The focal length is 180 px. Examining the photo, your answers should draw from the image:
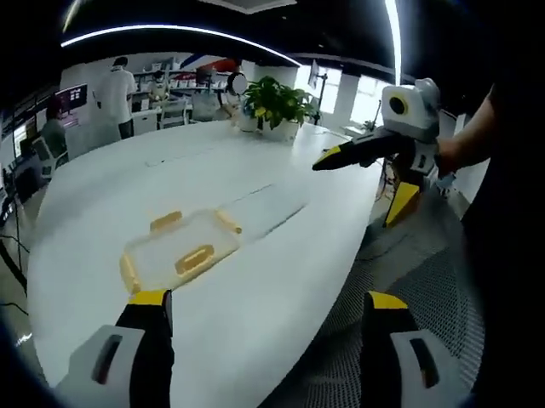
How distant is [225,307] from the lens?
0.19 m

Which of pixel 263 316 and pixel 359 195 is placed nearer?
pixel 263 316

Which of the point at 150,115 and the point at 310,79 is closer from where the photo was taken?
the point at 310,79

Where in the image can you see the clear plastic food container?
(178, 249)

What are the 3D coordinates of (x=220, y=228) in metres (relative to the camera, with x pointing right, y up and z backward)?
(-0.084, -0.031, -0.303)

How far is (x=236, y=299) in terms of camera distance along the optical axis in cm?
20.3

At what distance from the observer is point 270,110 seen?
0.73 m

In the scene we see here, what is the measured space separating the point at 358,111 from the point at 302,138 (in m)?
5.01

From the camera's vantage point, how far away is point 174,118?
8.503ft

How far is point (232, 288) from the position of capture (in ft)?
0.71

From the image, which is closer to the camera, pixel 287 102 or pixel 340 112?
pixel 287 102

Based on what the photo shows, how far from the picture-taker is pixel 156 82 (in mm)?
3250

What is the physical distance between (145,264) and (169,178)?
11.00 inches

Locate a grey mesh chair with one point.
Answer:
(417,289)

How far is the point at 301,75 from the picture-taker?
4.82 meters

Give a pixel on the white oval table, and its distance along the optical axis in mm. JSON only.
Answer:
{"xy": [272, 178], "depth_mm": 491}

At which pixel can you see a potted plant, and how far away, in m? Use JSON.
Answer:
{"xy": [274, 104], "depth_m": 0.734}

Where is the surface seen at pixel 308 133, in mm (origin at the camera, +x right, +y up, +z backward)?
(287, 568, -1234)

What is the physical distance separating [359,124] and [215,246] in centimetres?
581.0

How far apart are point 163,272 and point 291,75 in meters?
6.84

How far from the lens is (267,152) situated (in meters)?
0.68
